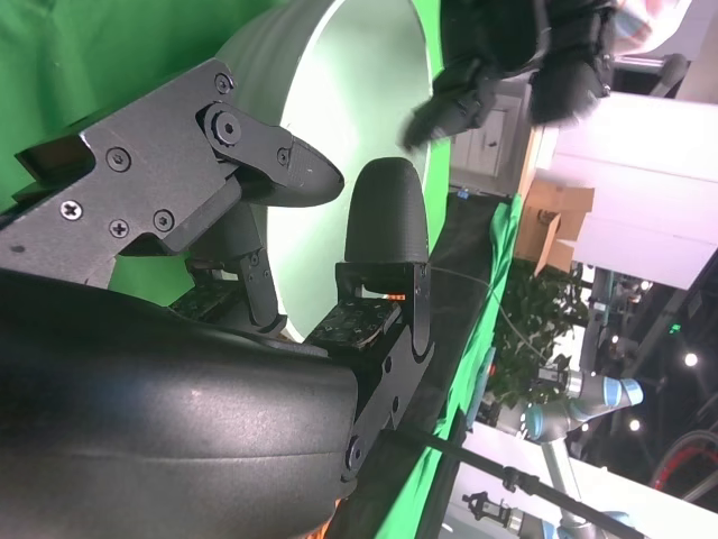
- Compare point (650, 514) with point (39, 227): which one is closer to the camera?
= point (39, 227)
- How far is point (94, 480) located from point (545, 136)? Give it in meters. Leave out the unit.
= 2.314
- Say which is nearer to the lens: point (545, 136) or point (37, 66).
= point (37, 66)
